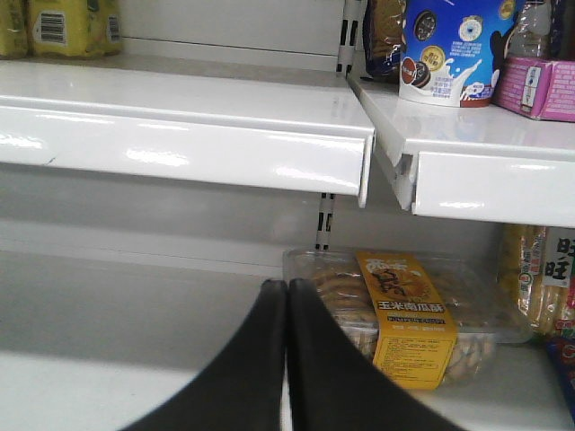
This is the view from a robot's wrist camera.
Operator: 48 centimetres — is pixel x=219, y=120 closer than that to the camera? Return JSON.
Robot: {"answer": true}
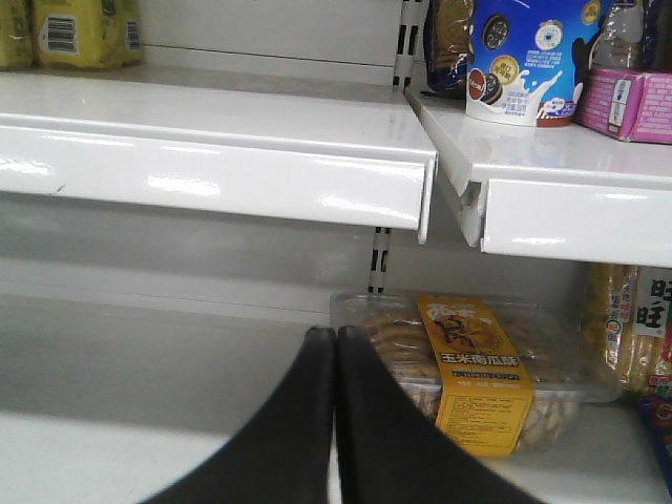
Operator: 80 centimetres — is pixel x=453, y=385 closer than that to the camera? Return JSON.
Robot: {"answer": true}
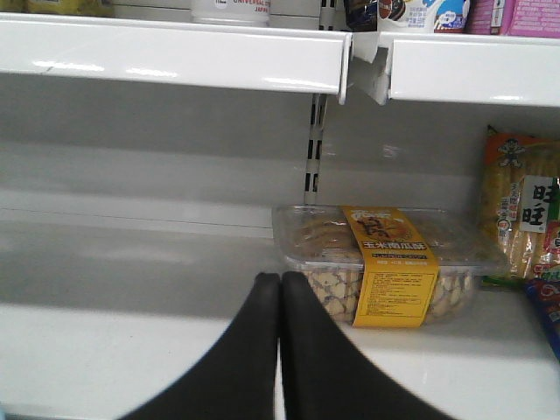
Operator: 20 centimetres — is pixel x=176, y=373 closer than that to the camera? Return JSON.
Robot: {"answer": false}
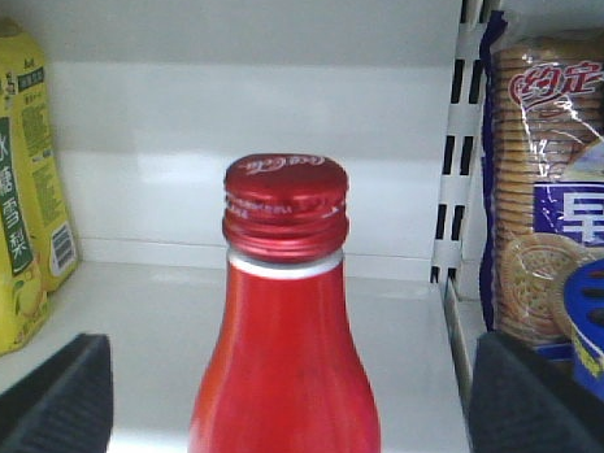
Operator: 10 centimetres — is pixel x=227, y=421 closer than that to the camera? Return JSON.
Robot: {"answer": false}
